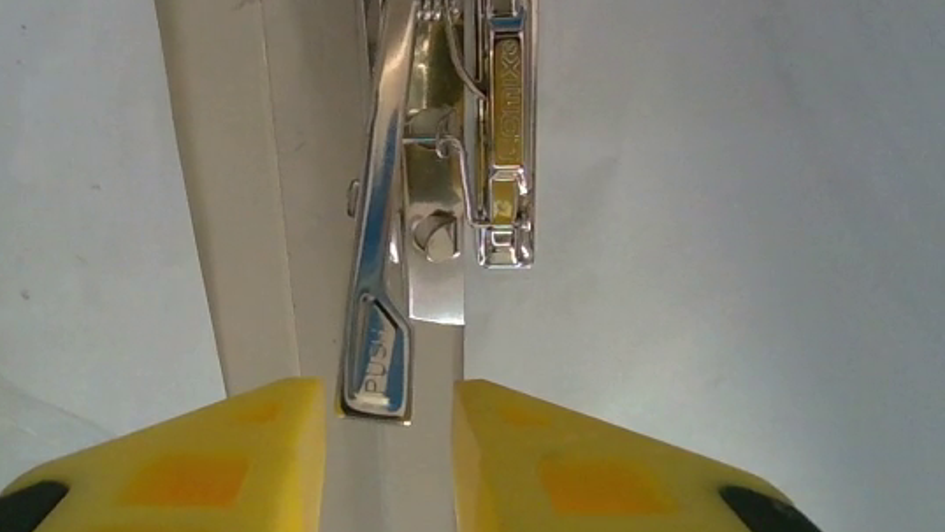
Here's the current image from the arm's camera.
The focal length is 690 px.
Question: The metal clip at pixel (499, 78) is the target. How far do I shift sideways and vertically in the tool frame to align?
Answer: Go 1.9 centimeters to the right and 3.1 centimeters up.

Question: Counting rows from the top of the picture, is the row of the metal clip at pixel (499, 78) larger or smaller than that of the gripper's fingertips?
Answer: The row number is smaller for the metal clip at pixel (499, 78).

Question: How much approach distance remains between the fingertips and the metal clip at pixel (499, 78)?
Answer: That'd be 4.8 centimeters.

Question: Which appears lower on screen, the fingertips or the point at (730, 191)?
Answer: In the photo, the fingertips appear lower than the point at (730, 191).

